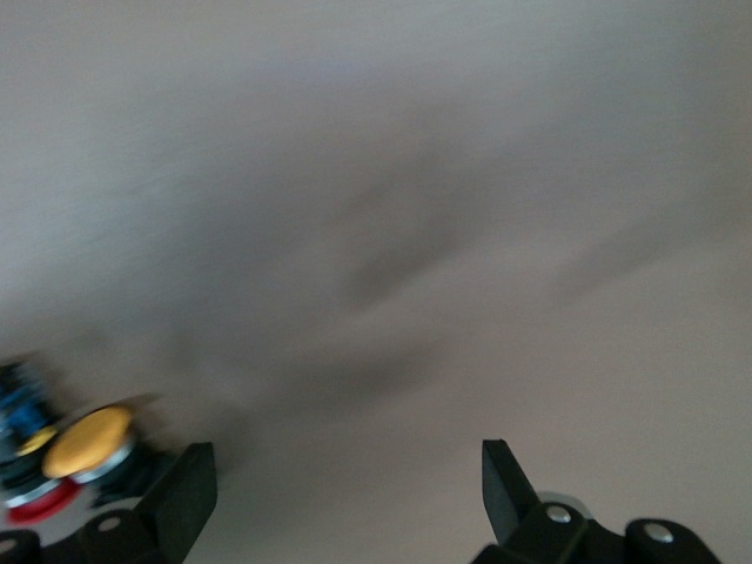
> What forward distance along the approach axis separates the fingertips from the yellow button at x=98, y=435?
A. 86mm
B. 27mm
C. 40mm
D. 58mm
D
> Give me the side offset to the yellow button at x=98, y=435, measured from the fingertips.
A. 128mm left
B. 128mm right
A
